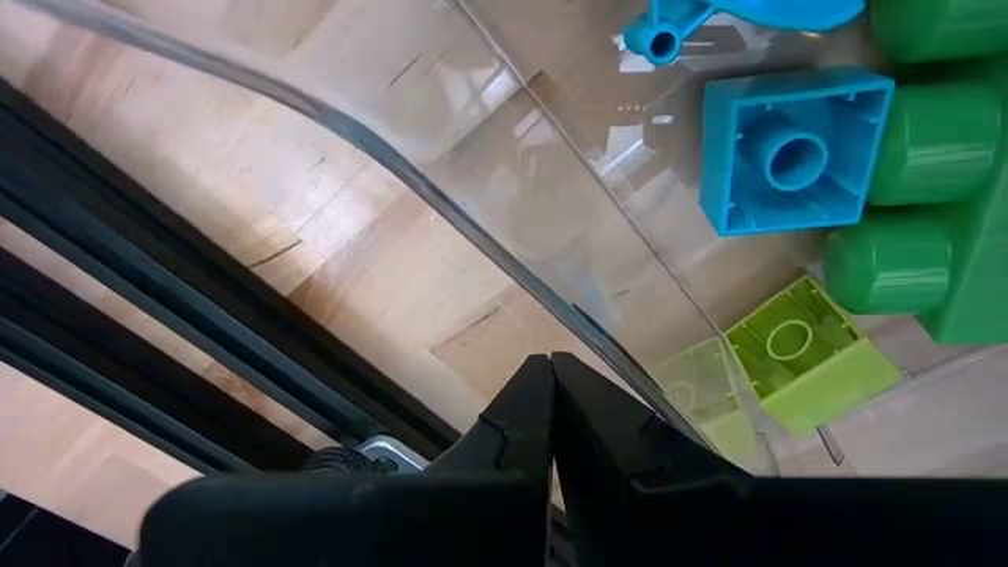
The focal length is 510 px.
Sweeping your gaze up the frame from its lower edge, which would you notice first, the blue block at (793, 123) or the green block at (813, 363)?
The green block
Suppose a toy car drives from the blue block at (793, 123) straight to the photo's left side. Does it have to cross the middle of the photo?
Yes
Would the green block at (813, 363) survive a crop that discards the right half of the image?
No
